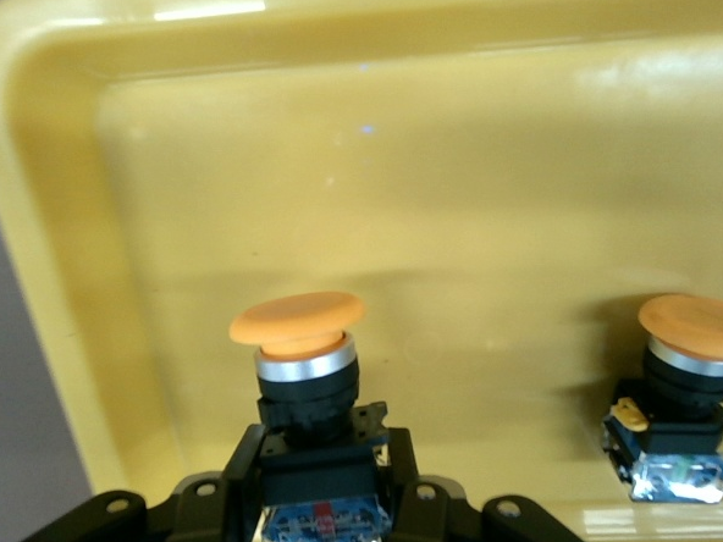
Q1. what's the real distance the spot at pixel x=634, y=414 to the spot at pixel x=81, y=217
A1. 213 mm

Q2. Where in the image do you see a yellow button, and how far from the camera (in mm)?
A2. x=298, y=324, 130 mm

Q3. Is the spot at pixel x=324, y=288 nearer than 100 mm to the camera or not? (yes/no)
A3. No

